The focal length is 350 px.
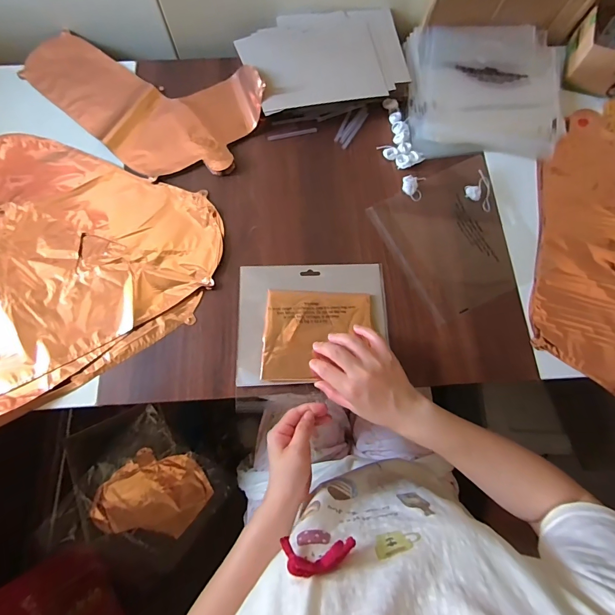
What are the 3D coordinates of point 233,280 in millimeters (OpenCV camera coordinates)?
(-103, -38, 488)

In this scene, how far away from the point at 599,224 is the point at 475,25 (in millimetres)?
386

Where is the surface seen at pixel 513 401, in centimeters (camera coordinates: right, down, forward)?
(48.6, 22.2, 83.1)

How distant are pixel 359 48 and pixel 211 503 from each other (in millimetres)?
983

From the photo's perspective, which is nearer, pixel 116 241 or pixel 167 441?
pixel 116 241

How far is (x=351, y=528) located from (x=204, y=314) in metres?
0.306

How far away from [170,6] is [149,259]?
1.384 feet

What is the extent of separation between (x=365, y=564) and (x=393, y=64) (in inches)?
26.28

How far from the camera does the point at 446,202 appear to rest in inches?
20.44

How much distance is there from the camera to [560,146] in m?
0.558

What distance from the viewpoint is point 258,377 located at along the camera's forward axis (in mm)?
441

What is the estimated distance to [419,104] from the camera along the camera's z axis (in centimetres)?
56.0

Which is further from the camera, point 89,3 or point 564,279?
point 89,3

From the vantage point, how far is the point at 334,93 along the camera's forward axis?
556 mm

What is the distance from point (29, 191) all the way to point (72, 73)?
0.235m

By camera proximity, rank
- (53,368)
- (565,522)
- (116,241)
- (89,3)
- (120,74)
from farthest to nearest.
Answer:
(89,3) → (120,74) → (116,241) → (53,368) → (565,522)

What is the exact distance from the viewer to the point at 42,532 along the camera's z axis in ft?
3.513

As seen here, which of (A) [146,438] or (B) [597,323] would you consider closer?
(B) [597,323]

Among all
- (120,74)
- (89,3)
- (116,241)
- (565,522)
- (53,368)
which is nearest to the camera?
(565,522)

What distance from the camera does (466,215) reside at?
52.7cm

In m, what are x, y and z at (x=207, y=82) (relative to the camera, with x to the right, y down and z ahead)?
(-0.167, -0.379, 0.592)

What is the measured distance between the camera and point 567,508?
35.4 centimetres

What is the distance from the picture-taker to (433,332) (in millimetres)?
468
